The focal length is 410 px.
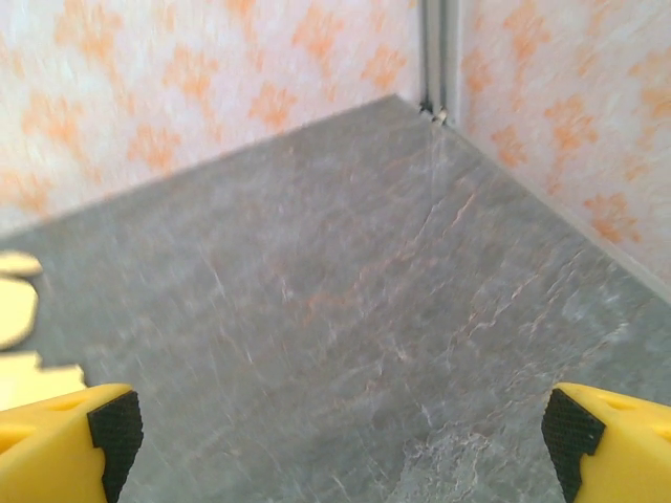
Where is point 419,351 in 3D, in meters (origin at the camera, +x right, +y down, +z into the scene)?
(0.053, 0.068, 0.270)

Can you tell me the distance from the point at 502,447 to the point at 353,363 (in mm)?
100

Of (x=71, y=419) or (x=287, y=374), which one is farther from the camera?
(x=287, y=374)

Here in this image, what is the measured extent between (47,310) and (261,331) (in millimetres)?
206

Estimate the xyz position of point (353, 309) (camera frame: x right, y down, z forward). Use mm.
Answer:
(10, 45, 302)

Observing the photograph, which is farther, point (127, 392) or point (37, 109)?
point (37, 109)

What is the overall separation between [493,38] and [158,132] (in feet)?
1.191

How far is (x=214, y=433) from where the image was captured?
0.254 metres

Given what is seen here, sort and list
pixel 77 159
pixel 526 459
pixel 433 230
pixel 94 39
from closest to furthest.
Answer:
pixel 526 459
pixel 433 230
pixel 94 39
pixel 77 159

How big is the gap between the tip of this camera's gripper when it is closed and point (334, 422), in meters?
0.168

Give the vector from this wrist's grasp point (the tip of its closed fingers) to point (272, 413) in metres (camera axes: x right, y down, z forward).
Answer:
(-0.043, 0.069, 0.164)

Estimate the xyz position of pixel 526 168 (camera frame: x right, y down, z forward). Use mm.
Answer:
(198, -85, 431)

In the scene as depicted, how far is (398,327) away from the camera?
28.5 cm

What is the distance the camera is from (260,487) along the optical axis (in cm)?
22.8

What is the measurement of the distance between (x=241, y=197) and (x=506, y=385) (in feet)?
0.989

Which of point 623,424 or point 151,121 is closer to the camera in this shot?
point 623,424

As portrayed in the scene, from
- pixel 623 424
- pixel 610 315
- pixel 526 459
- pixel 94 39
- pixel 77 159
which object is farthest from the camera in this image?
pixel 77 159

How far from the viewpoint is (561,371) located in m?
0.245

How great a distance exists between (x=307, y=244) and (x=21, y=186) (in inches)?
12.86

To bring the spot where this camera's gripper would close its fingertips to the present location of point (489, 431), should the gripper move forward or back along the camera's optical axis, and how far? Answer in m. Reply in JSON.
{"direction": "forward", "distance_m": 0.135}

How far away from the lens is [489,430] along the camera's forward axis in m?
0.229

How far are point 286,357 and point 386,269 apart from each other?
4.03 inches

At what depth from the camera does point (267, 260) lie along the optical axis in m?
0.352

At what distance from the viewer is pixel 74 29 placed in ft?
1.206

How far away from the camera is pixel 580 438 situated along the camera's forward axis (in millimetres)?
80

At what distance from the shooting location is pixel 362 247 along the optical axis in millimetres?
345

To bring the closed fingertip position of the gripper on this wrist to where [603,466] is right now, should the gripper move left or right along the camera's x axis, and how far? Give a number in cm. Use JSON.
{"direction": "right", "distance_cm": 4.7}
